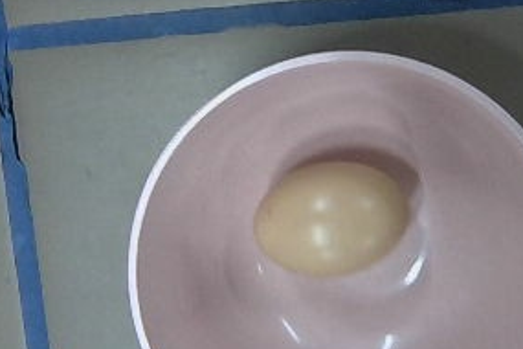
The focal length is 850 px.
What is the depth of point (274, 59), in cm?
34.3
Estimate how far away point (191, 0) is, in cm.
34.3
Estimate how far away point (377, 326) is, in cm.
33.9
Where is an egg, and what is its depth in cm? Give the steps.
Location: (329, 219)
Edges: (255, 215), (411, 215)
Span in the image = 411 - 255 = 156 px
Real span ~ 5.8 cm
Distance = focal length * real span / span in the image = 850 * 5.8 / 156 = 31.6 cm
